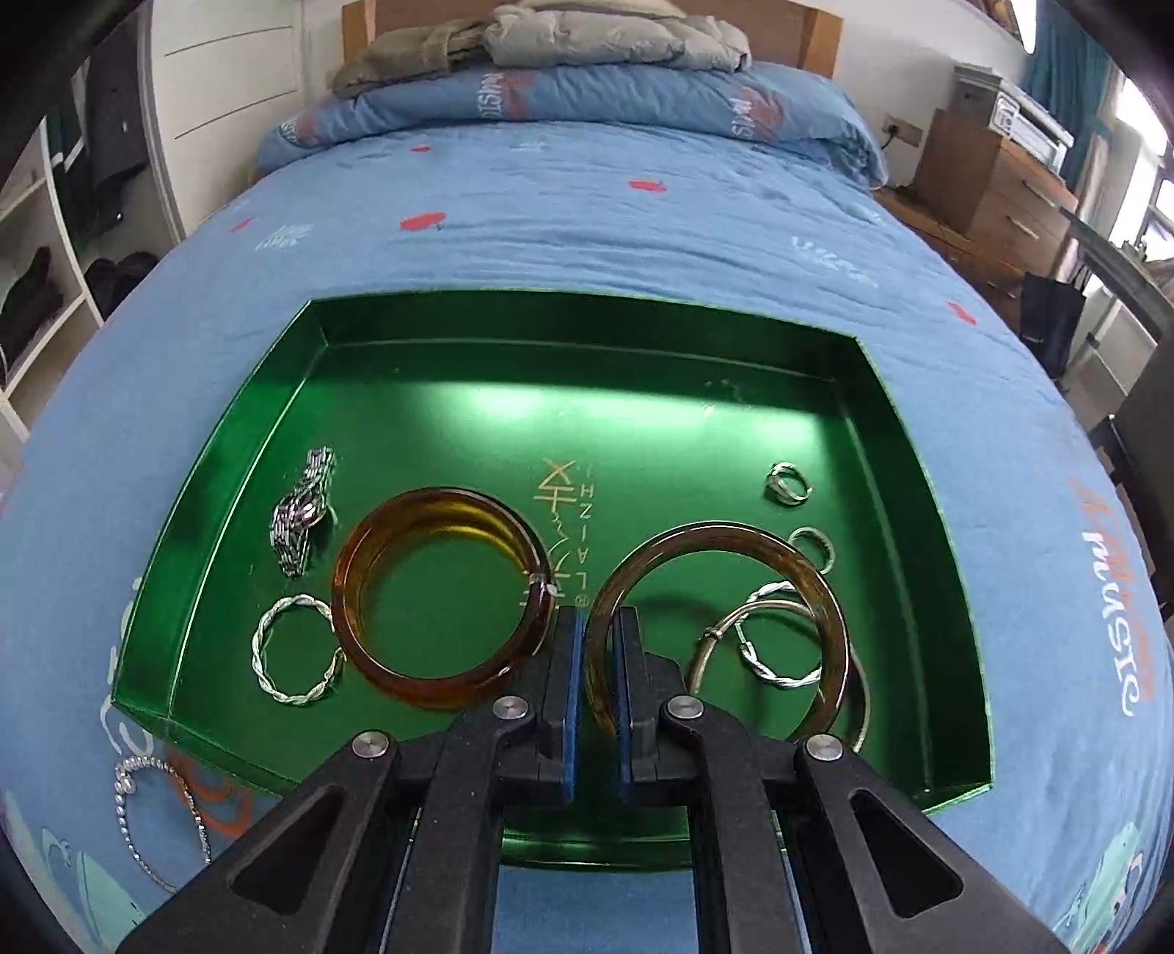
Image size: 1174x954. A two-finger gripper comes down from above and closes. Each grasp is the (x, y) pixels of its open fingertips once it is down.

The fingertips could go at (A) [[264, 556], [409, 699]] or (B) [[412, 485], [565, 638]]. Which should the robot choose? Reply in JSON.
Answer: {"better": "B", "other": "finger_hits_object"}

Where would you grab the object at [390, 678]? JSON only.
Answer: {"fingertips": [[330, 656], [544, 525]]}

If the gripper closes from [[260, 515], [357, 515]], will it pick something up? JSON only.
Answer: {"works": true}

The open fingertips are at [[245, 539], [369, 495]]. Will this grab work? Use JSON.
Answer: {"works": true}

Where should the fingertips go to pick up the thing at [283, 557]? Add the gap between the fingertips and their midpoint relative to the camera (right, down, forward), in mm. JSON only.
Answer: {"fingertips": [[257, 509], [366, 516]], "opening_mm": 58, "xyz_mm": [-118, 5, 156]}

